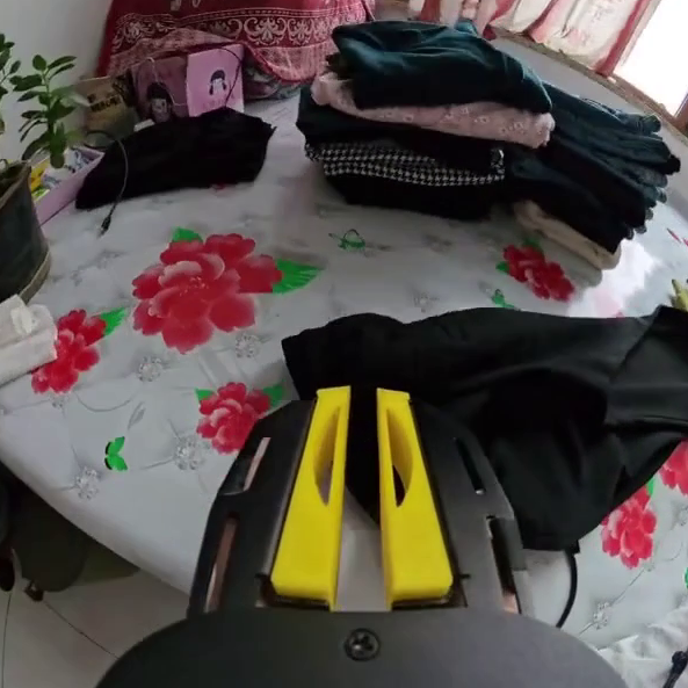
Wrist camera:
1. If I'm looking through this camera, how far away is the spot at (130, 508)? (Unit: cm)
24.7 cm
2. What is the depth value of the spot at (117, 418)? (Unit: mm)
298 mm
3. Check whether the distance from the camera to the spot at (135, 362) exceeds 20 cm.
Yes
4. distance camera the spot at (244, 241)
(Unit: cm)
46.6 cm
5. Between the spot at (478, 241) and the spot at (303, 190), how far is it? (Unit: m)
0.322 m
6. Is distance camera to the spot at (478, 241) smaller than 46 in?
Yes
